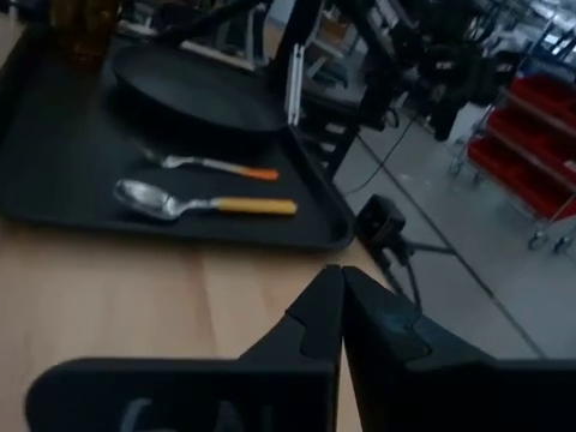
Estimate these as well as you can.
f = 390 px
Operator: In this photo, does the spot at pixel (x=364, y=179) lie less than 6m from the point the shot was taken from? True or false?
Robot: true
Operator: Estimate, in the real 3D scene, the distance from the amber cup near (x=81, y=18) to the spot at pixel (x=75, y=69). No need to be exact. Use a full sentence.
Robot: The distance from the amber cup near (x=81, y=18) to the spot at pixel (x=75, y=69) is 0.09m.
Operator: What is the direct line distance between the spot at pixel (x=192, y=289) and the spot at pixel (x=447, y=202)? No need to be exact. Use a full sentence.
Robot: Measured point to point, the spot at pixel (x=192, y=289) and the spot at pixel (x=447, y=202) are 3.04m apart.
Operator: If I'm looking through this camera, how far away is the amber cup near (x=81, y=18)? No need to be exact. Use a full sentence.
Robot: From the viewpoint of this photo, the amber cup near (x=81, y=18) is 0.56m away.
